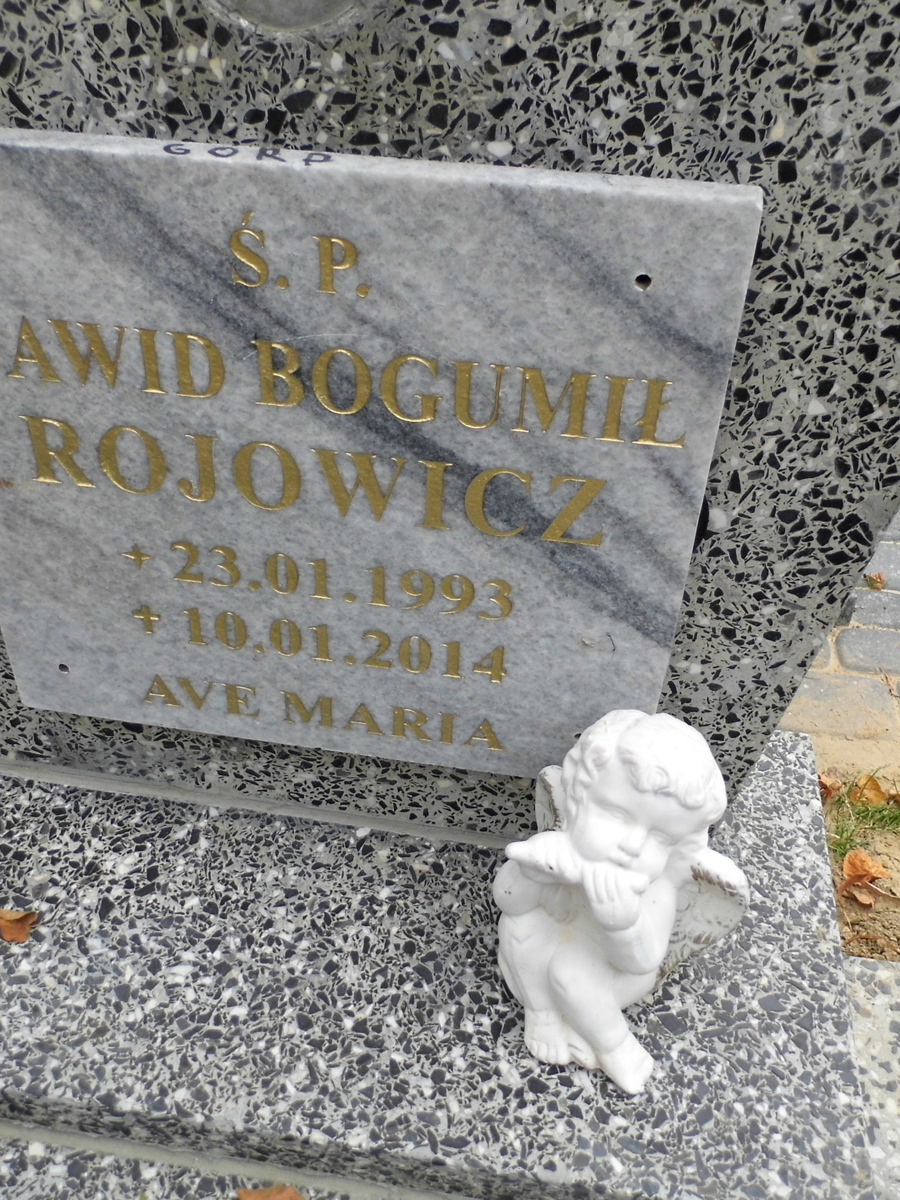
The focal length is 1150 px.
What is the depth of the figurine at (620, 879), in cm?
69.1
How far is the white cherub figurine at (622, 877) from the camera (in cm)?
69.1
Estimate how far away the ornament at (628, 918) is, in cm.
69.1
